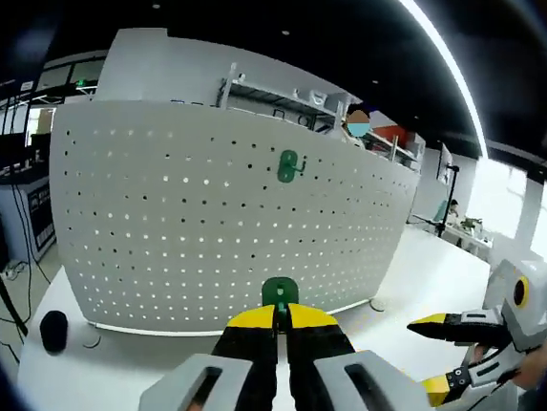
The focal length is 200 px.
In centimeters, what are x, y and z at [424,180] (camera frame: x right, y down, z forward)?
(361.9, -63.7, 385.0)

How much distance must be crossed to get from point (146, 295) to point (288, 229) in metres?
0.249

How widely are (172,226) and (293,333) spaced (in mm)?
215

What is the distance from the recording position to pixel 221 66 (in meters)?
2.197

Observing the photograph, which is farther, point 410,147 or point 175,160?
point 410,147

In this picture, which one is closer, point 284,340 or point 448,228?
point 284,340

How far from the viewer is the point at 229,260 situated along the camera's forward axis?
0.280 metres

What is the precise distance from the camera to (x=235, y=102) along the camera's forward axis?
2429 mm

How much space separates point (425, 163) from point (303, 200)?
5.227 meters

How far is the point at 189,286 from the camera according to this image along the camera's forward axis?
0.267 metres

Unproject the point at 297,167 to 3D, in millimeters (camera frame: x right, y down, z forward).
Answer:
(33, -52, 277)

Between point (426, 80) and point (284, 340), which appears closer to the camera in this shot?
point (284, 340)

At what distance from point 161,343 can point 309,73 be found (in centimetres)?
350.3

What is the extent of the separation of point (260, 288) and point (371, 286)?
332 mm

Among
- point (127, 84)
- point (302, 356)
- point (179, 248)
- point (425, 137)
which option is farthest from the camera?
point (425, 137)

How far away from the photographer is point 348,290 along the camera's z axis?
42.3cm

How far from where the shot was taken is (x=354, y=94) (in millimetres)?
3048

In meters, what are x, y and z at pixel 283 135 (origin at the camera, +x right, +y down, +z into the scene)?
(0.012, -0.092, 0.255)

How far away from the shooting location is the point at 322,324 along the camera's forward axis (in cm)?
7.5

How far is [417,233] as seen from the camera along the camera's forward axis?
4.421 feet

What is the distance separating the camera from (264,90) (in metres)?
2.082

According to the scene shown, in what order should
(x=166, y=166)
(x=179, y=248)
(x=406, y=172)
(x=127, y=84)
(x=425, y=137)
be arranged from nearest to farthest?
1. (x=166, y=166)
2. (x=179, y=248)
3. (x=406, y=172)
4. (x=127, y=84)
5. (x=425, y=137)

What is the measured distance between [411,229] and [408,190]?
4.486 feet
